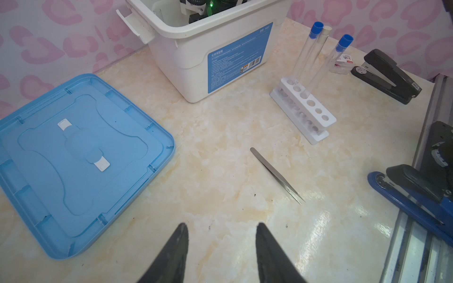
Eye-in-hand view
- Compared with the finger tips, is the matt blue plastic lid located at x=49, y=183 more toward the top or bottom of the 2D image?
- top
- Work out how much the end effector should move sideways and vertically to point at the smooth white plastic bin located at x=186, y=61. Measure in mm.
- 55 millimeters to the left, 80 millimeters up
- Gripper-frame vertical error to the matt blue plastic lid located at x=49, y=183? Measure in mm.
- 103 millimeters down
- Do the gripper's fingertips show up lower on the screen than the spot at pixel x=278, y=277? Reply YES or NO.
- NO
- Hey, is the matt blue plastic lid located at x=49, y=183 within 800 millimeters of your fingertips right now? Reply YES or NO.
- YES
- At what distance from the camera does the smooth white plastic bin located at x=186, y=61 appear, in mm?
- 278 millimeters
